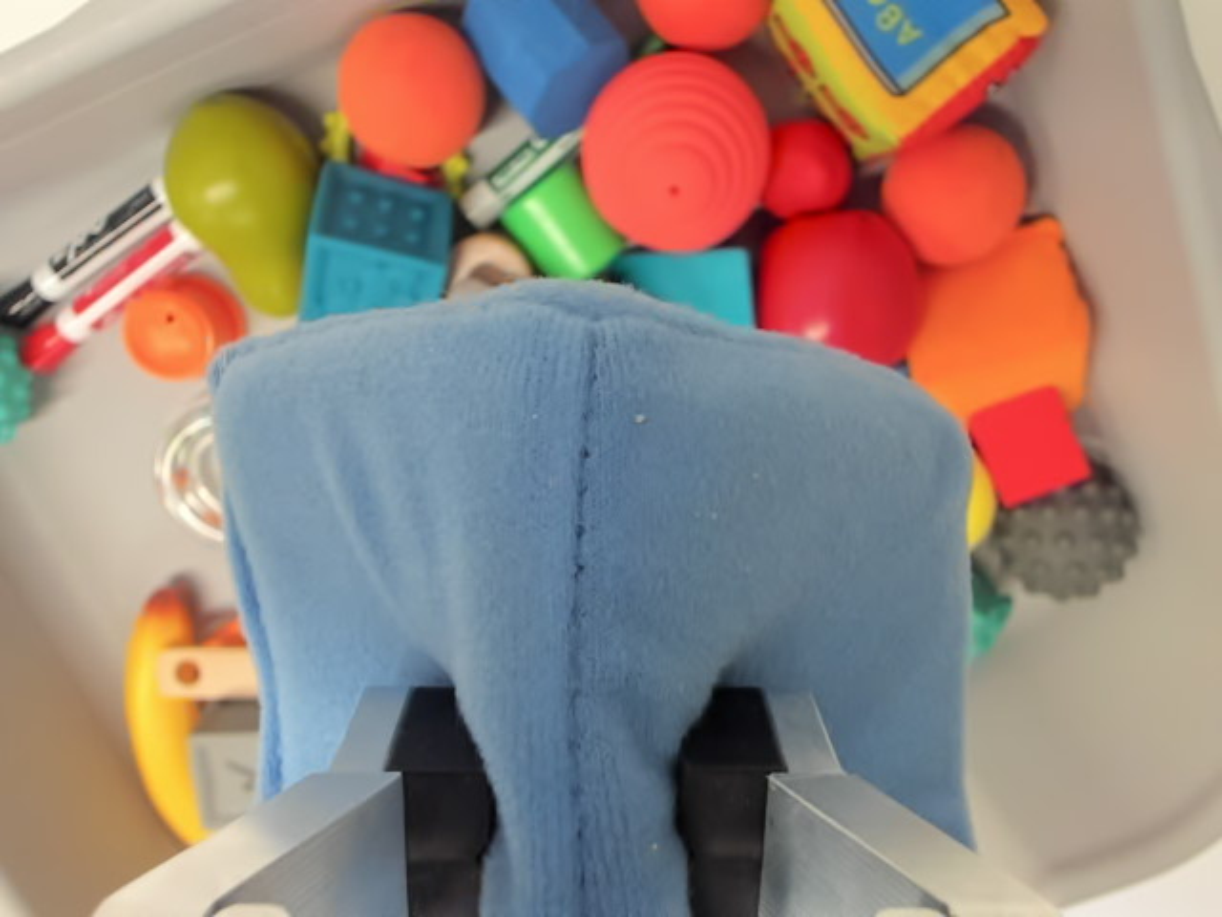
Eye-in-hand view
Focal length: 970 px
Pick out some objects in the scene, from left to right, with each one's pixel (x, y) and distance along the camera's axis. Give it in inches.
black marker: [83, 260], 18.5 in
yellow toy banana: [159, 726], 20.2 in
red marker: [170, 249], 18.3 in
orange ball: [172, 329], 17.9 in
green toy pear: [239, 174], 16.2 in
teal textured block: [373, 241], 15.6 in
orange ball: [411, 85], 15.3 in
red ridged ball: [676, 146], 15.0 in
teal textured block: [718, 283], 17.1 in
orange ball: [957, 195], 16.5 in
red cube: [1028, 444], 18.2 in
gray plastic bin: [1096, 730], 19.2 in

